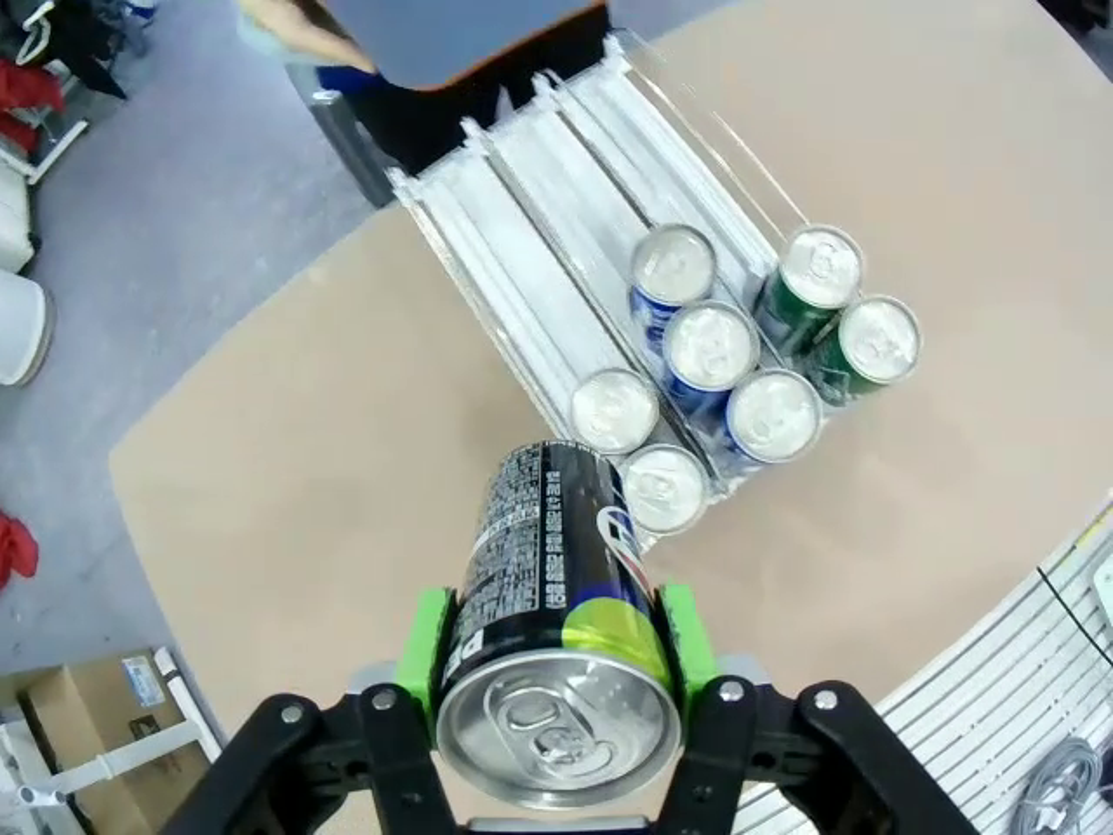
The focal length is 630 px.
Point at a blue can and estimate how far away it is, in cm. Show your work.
Position in the image: (673, 256)
Endpoints: (633, 255), (689, 302)
Size in the image = √((689 − 633)² + (302 − 255)²) = 73 px
Actual size ≈ 4.3 cm
Distance from the camera = focal length × actual size / size in the image = 630 × 4.3 / 73 = 37.1 cm
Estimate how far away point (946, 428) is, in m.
0.44
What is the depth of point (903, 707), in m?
0.54
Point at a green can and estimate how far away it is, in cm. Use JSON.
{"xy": [872, 352], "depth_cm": 32.1}
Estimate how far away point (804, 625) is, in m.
0.44
